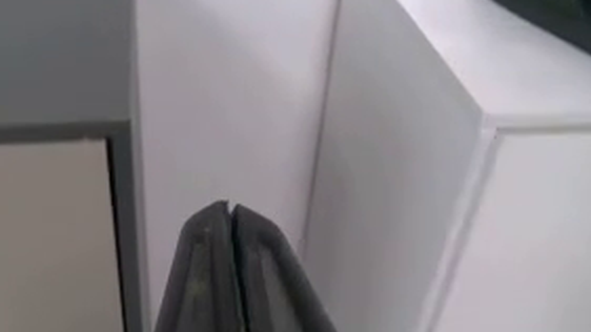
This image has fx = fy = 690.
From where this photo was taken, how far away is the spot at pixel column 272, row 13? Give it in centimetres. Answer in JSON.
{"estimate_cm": 61.4}
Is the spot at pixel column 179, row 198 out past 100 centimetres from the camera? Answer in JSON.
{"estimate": false}
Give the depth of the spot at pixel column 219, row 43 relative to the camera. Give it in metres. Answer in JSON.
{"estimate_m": 0.622}
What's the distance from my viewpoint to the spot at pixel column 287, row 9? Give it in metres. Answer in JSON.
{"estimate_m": 0.615}
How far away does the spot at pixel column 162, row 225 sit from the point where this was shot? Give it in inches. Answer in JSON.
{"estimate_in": 28.5}
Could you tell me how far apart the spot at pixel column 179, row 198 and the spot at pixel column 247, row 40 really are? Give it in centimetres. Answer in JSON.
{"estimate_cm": 17.9}
